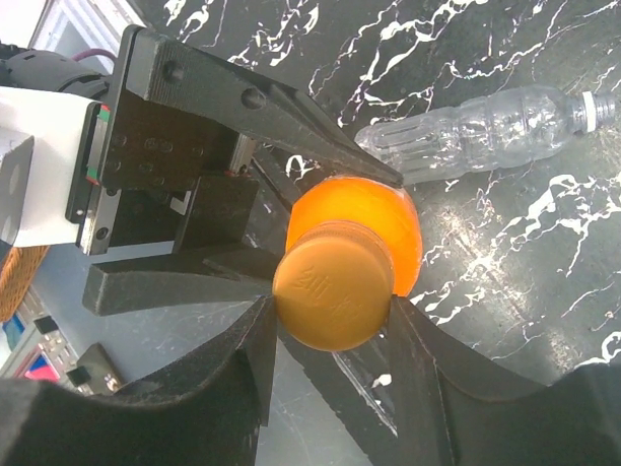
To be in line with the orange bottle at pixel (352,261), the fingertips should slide 0.6 centimetres to the right.
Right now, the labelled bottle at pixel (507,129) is 26.3 centimetres from the gripper tips.
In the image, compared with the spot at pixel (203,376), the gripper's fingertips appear higher.
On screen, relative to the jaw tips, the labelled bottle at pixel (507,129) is higher.
